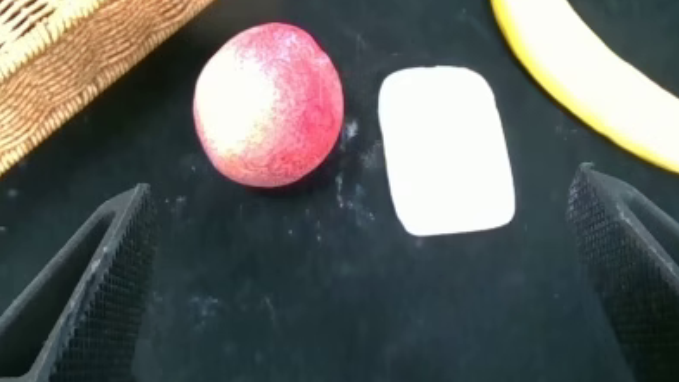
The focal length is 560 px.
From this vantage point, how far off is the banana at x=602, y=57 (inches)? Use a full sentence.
The depth of the banana at x=602, y=57 is 11.7 inches.

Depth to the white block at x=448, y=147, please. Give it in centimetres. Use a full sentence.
Looking through the camera, the white block at x=448, y=147 is about 28.9 centimetres away.

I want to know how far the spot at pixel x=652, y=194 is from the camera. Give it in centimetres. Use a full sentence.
The spot at pixel x=652, y=194 sits 32.3 centimetres from the camera.

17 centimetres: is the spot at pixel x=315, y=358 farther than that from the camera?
Yes

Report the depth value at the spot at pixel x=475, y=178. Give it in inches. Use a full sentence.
Seen from the camera, the spot at pixel x=475, y=178 lies at a depth of 11.3 inches.

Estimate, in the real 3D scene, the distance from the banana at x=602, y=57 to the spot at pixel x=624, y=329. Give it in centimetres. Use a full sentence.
Measured point to point, the banana at x=602, y=57 and the spot at pixel x=624, y=329 are 23.3 centimetres apart.

